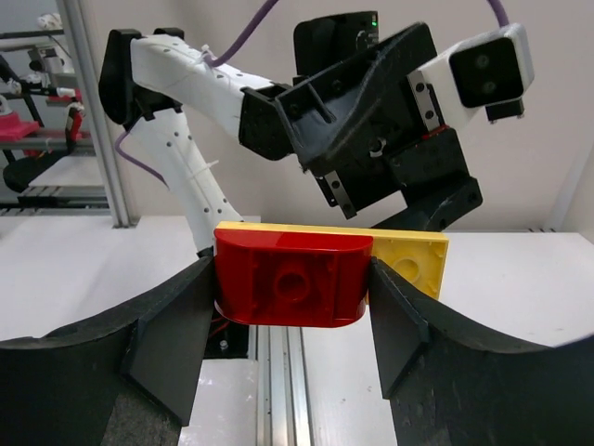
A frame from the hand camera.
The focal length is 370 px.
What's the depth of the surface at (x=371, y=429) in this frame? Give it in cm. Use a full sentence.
The camera sees the surface at (x=371, y=429) at a depth of 44.2 cm.
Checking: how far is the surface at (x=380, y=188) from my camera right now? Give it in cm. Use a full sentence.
In this image, the depth of the surface at (x=380, y=188) is roughly 27.0 cm.
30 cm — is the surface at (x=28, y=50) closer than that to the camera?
no
